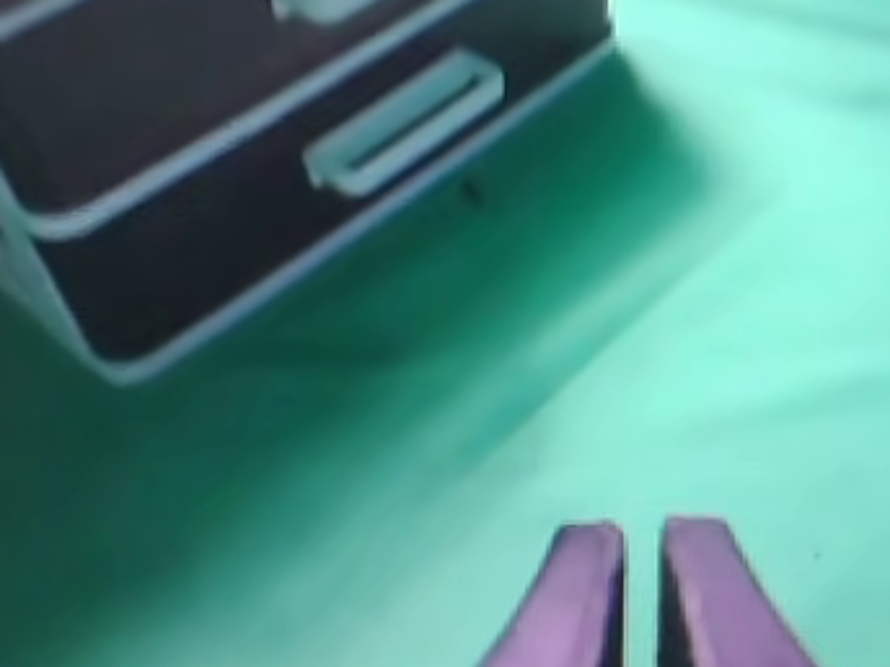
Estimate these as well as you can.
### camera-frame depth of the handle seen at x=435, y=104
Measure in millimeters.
roughly 624 millimeters

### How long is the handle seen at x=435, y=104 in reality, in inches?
roughly 4.3 inches

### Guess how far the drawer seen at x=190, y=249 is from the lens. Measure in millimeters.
roughly 570 millimeters

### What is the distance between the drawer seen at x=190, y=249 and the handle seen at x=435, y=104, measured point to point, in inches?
roughly 5.3 inches

